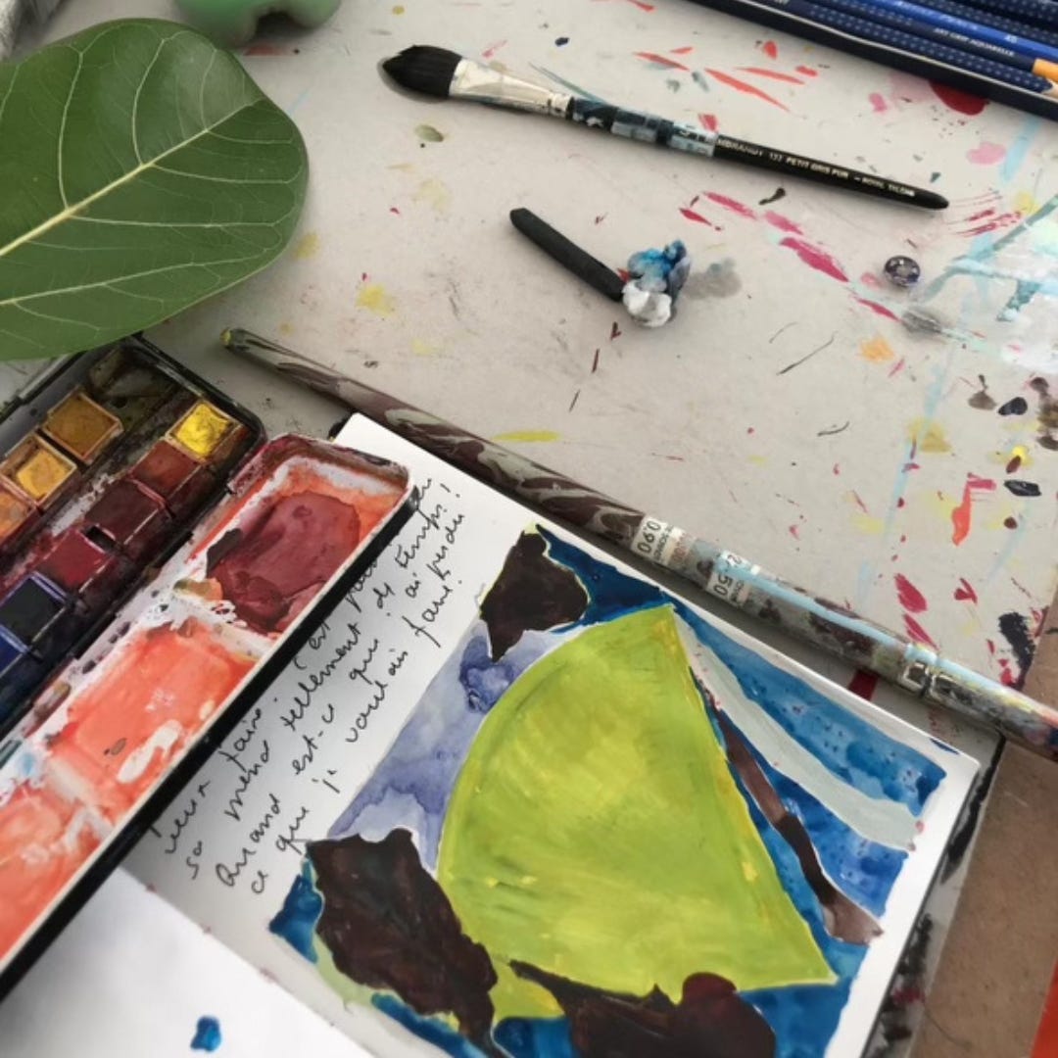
> What's the distance from my viewpoint to the paintbrush handle at column 745, row 154?
51.2 cm
> Find the distance between the metal ferrule at column 504, row 90 and the camera.
52.5 cm
> what is distance of the flat paintbrush at column 627, row 124 to the camera
51.9 cm
> Can you tell how far pixel column 361, row 22 is from the camera?
54.4 cm
